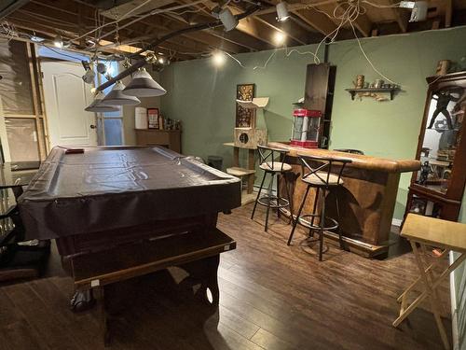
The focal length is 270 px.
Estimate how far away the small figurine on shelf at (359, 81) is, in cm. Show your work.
Edges: (359, 74), (359, 88)
Actual size ≈ 18.8 cm
Apparent size = 88 − 74 = 14 px
Distance from the camera = focal length × actual size ÷ apparent size = 270 × 18.8 ÷ 14 = 362.6 cm
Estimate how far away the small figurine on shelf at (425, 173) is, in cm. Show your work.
Edges: (427, 160), (422, 184)
Actual size ≈ 28.1 cm
Apparent size = √((427 − 422)² + (184 − 160)²) = 25 px
Distance from the camera = focal length × actual size ÷ apparent size = 270 × 28.1 ÷ 25 = 303.5 cm
